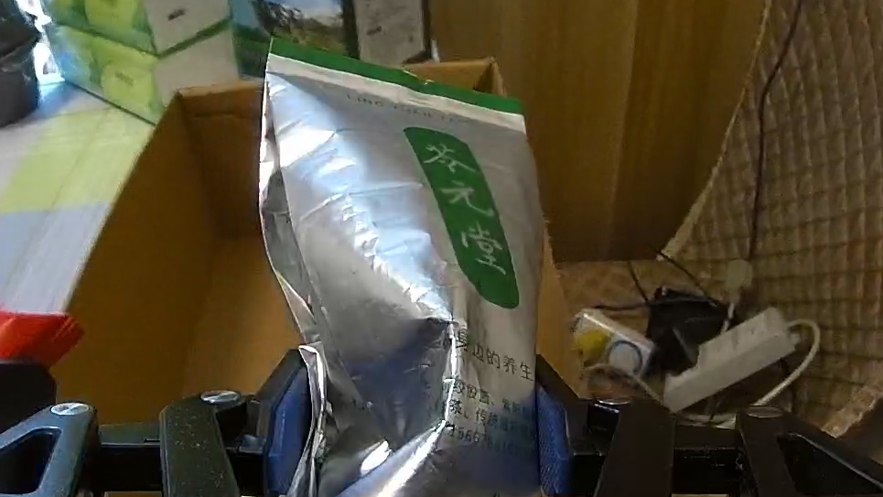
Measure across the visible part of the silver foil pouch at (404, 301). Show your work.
True size: about 4.5 cm
Endpoints: (288, 301), (536, 301)
Apparent size = 536 - 288 = 248 px
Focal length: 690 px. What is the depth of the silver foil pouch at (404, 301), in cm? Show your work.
Depth = focal length * true size / apparent size = 690 * 4.5 / 248 = 12.5 cm
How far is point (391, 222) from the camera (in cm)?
12.3
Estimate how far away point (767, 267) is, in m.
0.750
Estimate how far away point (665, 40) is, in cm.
84.0
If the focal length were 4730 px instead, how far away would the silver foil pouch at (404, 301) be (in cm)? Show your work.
Depth = focal length * true size / apparent size = 4730 * 4.5 / 248 = 85.8 cm
